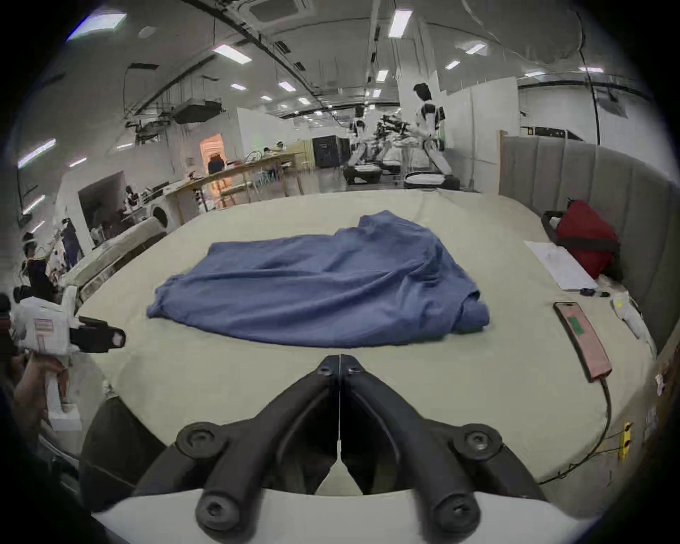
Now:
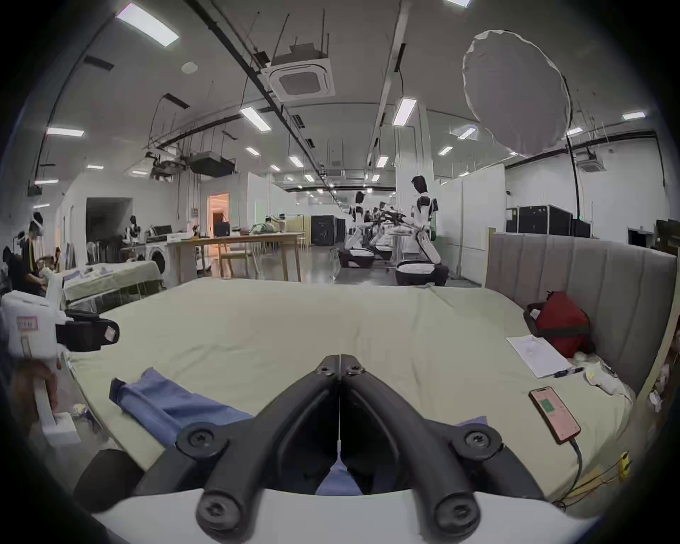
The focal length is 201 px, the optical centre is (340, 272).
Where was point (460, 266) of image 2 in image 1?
[472, 179]
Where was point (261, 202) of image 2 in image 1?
[257, 135]
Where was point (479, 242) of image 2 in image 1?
[492, 152]
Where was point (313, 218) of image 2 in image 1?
[315, 140]
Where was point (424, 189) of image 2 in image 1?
[428, 97]
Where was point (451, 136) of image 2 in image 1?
[457, 51]
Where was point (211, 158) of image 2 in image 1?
[194, 105]
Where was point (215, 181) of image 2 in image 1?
[204, 126]
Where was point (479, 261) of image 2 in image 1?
[492, 173]
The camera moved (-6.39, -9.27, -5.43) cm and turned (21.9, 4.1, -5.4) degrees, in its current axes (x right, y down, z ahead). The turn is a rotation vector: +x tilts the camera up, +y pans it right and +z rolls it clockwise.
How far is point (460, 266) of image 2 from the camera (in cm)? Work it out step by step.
Same point in image 1: (472, 179)
Lens distortion: too large to triangulate
Depth by eye ≈ 303.0 cm
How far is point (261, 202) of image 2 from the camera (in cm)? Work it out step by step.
Same point in image 1: (257, 135)
Lens distortion: too large to triangulate
Depth by eye ≈ 732.3 cm
